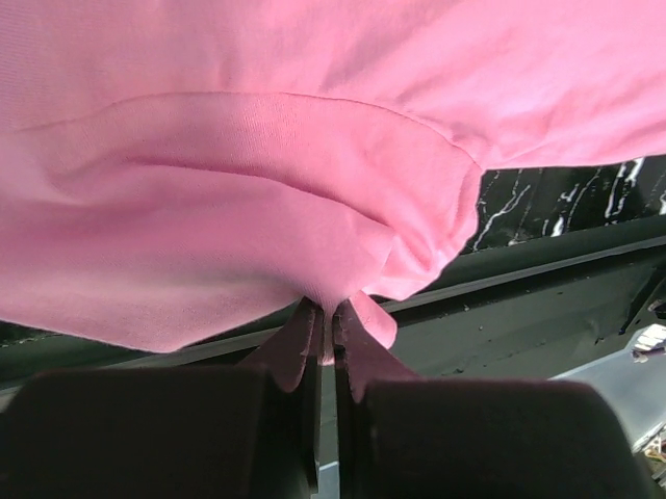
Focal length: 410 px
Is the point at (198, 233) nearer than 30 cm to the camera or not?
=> Yes.
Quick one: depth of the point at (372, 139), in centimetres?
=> 14.7 cm.
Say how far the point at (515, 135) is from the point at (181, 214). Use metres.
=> 0.140 m.
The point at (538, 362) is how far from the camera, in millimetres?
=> 327 mm.
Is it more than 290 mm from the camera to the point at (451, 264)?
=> No.
